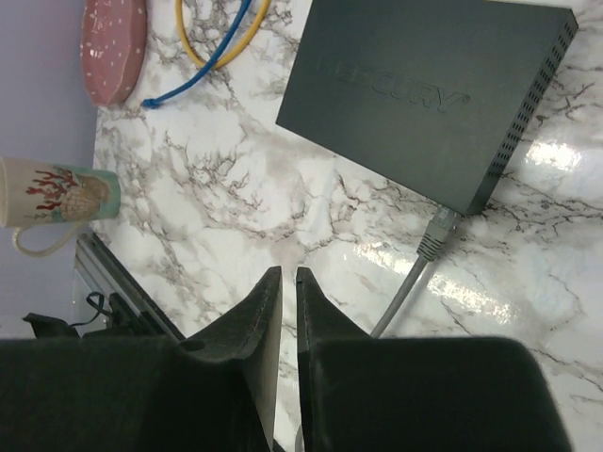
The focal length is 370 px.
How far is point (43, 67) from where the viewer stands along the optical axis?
563 mm

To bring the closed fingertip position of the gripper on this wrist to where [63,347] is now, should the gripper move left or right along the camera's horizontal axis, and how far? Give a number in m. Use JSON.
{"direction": "left", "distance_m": 0.016}

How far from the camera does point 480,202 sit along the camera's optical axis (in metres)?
0.196

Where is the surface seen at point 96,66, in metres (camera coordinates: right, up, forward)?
(-0.322, 0.251, 0.568)

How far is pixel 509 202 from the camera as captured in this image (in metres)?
0.196

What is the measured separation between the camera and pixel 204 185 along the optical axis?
396 millimetres

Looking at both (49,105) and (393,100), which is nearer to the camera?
(393,100)

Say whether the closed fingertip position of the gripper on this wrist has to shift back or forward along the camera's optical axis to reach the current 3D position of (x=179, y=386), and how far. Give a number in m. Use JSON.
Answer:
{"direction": "back", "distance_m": 0.112}

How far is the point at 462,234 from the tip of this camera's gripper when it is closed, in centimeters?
11.8

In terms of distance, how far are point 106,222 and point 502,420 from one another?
662 millimetres

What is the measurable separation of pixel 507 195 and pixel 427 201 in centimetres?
4.5

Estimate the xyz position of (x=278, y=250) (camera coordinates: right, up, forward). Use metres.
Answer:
(-0.022, -0.019, 0.321)

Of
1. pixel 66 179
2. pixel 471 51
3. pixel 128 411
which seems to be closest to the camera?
pixel 128 411

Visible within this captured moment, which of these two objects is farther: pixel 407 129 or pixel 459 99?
pixel 407 129

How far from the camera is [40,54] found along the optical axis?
0.554m

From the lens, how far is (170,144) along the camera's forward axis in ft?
1.457

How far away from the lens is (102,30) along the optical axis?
55.7 cm

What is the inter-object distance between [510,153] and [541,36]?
54mm

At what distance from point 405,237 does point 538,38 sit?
0.125m

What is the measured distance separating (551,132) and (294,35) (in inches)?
8.10

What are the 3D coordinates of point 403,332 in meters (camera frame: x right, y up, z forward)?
(0.065, -0.069, 0.242)

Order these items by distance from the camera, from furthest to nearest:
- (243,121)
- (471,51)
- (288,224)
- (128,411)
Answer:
(243,121), (288,224), (471,51), (128,411)

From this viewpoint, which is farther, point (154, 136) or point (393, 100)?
point (154, 136)

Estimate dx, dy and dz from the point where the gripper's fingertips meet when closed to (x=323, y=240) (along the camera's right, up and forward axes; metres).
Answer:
(0.021, 0.010, 0.137)

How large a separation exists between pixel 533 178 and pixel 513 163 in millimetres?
13

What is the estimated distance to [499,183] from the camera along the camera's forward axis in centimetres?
19.9

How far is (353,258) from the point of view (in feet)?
0.875
